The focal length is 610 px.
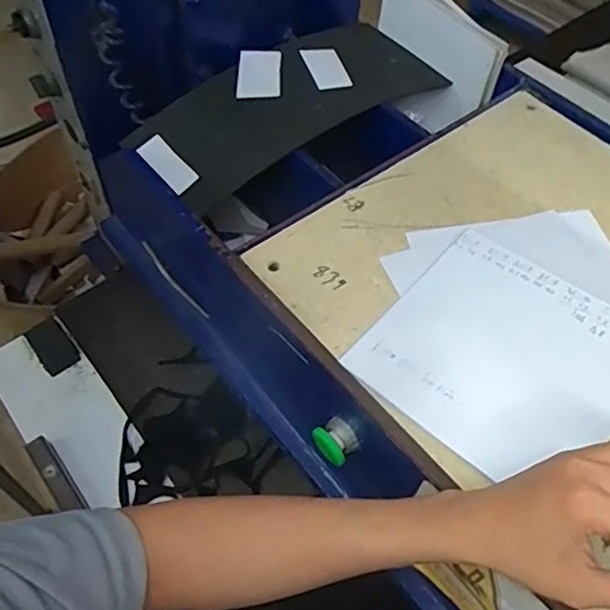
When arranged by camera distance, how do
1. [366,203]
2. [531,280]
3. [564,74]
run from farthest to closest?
[564,74] > [366,203] > [531,280]

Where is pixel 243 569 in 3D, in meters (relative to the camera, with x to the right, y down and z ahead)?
(-0.042, 0.180, 0.417)

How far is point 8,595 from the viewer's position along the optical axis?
1.119 feet

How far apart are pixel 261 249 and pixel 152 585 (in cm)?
29.8

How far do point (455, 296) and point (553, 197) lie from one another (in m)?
0.187

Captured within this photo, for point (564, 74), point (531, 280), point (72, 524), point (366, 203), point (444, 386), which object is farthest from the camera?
point (564, 74)

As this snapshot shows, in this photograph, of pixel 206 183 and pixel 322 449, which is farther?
pixel 206 183

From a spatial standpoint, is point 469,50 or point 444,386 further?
point 469,50

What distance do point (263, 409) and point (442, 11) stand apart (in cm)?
56.5

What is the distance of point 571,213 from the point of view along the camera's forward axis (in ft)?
2.037

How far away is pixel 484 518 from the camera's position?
1.241 ft

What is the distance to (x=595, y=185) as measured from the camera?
642mm

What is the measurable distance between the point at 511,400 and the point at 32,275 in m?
1.386

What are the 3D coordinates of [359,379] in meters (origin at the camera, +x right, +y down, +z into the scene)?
(0.045, 0.061, 0.507)

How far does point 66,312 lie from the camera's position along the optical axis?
98.5 cm

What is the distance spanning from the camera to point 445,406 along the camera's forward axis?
49.1 centimetres

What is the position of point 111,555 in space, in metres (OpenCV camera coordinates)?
(-0.128, 0.166, 0.405)

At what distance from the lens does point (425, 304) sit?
541 mm

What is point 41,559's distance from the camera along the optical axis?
37.2 centimetres

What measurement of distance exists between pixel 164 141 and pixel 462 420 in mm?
452

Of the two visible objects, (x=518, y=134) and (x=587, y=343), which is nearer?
(x=587, y=343)

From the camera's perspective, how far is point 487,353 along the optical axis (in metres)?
0.511
